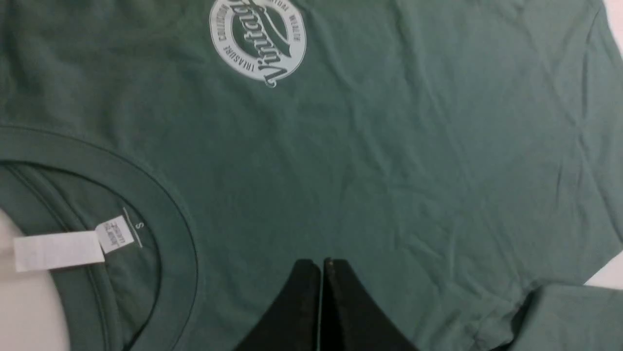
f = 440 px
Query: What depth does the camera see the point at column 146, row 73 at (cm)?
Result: 31.7 cm.
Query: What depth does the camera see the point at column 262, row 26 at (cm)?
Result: 36.0 cm.
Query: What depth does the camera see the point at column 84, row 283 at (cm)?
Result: 28.3 cm.
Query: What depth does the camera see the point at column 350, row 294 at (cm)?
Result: 9.4 cm.
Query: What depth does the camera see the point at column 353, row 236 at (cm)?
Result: 36.7 cm.
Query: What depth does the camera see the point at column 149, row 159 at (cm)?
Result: 31.0 cm.
